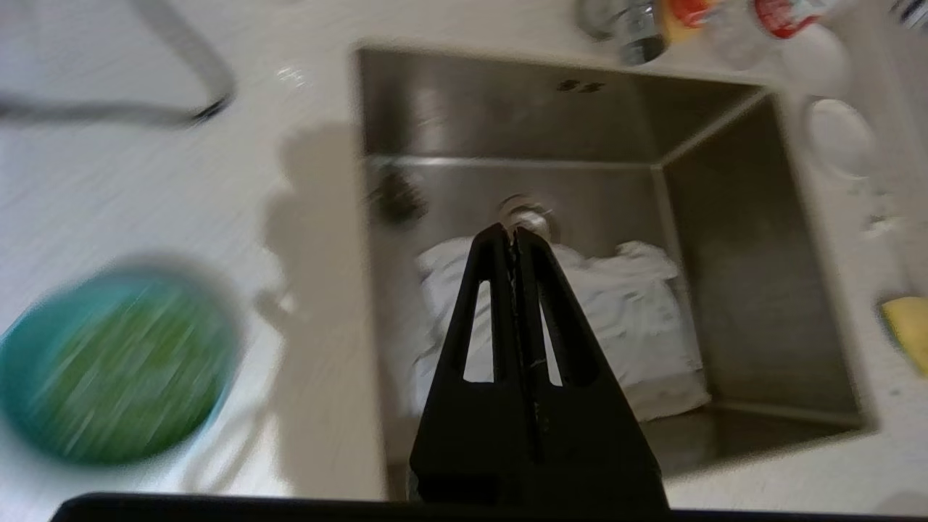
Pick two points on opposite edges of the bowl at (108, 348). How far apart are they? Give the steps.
Physical span: about 12.5 cm
Opposite edges: (80, 283), (153, 454)
Apparent span = sqrt((153 - 80)^2 + (454 - 283)^2) = 186 px
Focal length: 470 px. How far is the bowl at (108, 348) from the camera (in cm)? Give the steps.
Distance = focal length * physical span / apparent span = 470 * 12.5 / 186 = 31.6 cm
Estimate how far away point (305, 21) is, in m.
0.409
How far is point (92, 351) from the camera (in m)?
0.301
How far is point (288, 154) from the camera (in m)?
0.374
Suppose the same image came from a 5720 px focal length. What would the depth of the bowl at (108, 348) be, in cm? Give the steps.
Distance = focal length * physical span / apparent span = 5720 * 12.5 / 186 = 384.4 cm
